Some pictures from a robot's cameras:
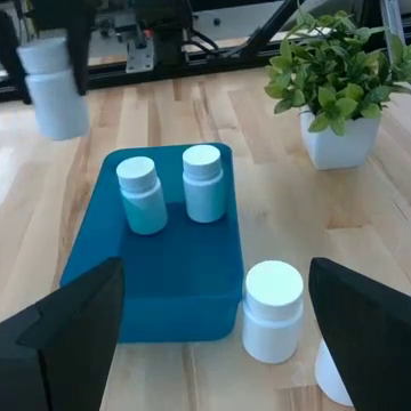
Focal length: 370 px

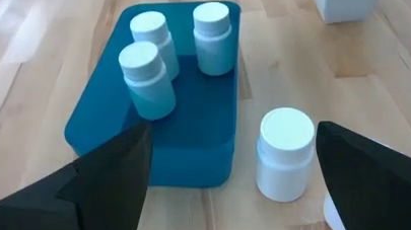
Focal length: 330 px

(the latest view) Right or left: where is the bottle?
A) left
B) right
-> A) left
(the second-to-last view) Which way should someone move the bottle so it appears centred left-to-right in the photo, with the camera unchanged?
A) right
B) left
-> A) right
